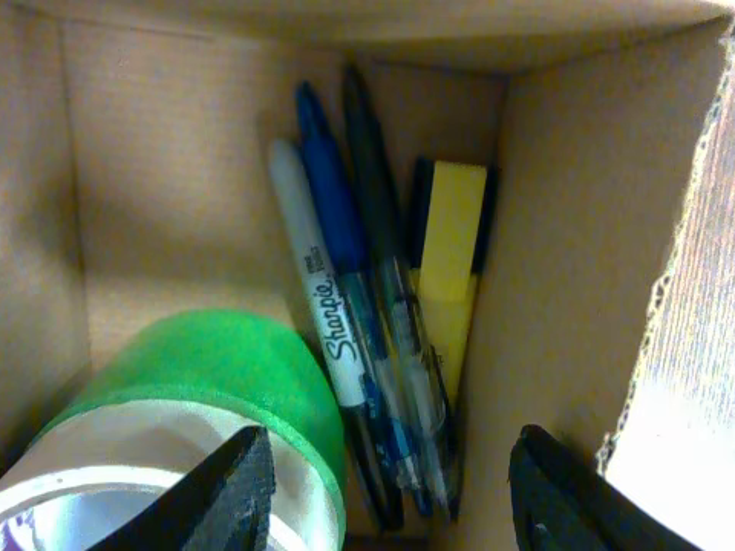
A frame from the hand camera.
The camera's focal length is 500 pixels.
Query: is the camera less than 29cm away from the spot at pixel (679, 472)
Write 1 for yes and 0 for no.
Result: 1
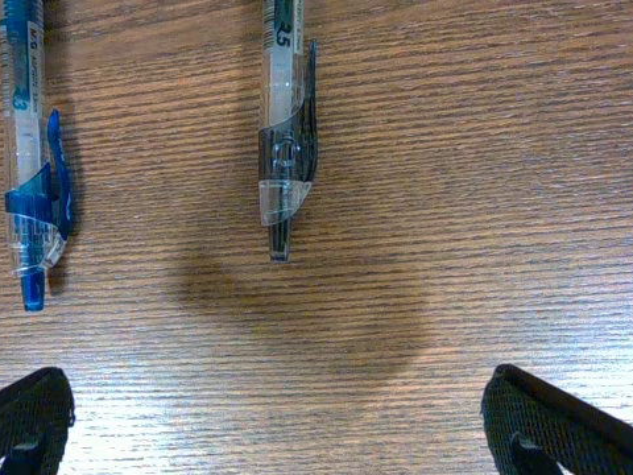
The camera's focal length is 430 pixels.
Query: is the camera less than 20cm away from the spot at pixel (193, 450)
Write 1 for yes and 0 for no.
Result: 1
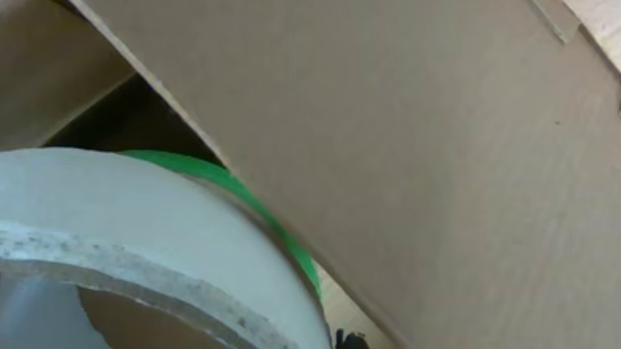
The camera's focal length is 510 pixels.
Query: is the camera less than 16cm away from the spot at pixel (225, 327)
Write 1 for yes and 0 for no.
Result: 1
